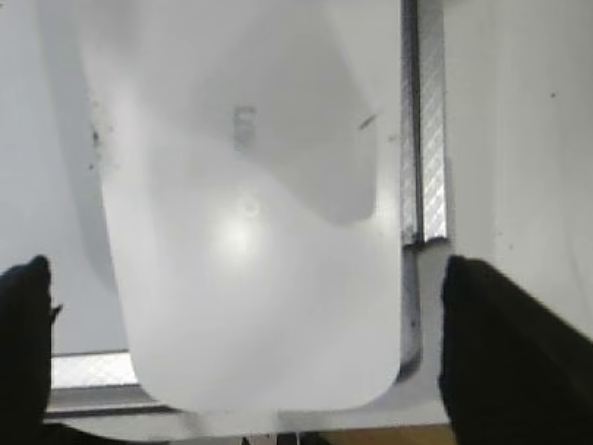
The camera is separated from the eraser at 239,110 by 140 mm.
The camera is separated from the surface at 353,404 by 176 mm.
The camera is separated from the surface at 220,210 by 148 mm.
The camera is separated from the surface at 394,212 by 150 mm.
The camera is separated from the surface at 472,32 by 172 mm.
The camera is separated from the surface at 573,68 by 176 mm.
